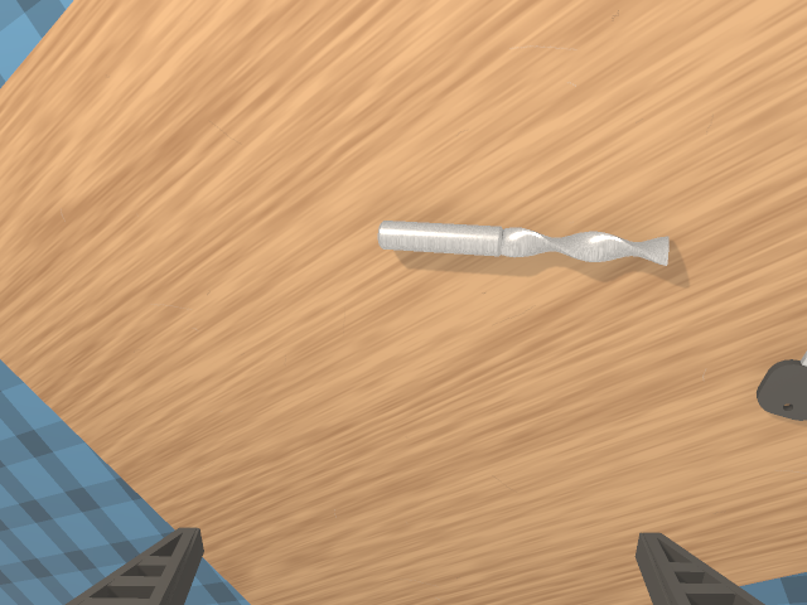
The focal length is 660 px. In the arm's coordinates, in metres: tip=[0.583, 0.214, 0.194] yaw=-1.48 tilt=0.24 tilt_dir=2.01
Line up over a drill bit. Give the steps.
Drill bit: pixel (513, 242)
Going straight down, the gripper lands at: (510, 224)
Gap right in the picture ~ 0.003 m
Gap up in the picture ~ -0.004 m
Picture right, in the arm's axes = (cos(yaw), sin(yaw)) = (cos(-1.48), sin(-1.48)) = (0.091, -0.996)
Picture up, in the arm's axes = (-sin(yaw), cos(yaw)) = (0.996, 0.091)
Move = gap right * picture right + gap up * picture up = 0.003 * (0.091, -0.996) + (-0.004) * (0.996, 0.091) = (-0.004, -0.003) m
Goal = tip + move = (0.583, 0.214) + (-0.004, -0.003) = (0.579, 0.211) m
Distance to move = sqrt((-0.004)**2 + (-0.003)**2) = 0.005 m
Lined up to begin with (within 0.02 m)? 0.005 < 0.02, so yes
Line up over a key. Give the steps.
Key: pixel (786, 390)
Going straight down, the gripper lands at: (510, 224)
Gap right in the picture ~ 0.121 m
Gap up in the picture ~ -0.062 m
Picture right, in the arm's axes = (cos(yaw), sin(yaw)) = (cos(-1.48), sin(-1.48)) = (0.091, -0.996)
Picture up, in the arm's axes = (-sin(yaw), cos(yaw)) = (0.996, 0.091)
Move = gap right * picture right + gap up * picture up = 0.121 * (0.091, -0.996) + (-0.062) * (0.996, 0.091) = (-0.051, -0.126) m
Goal = tip + move = (0.583, 0.214) + (-0.051, -0.126) = (0.532, 0.088) m
Distance to move = sqrt((-0.051)**2 + (-0.126)**2) = 0.136 m
Lined up to begin with (within 0.02 m)? 0.136 >= 0.02, so no
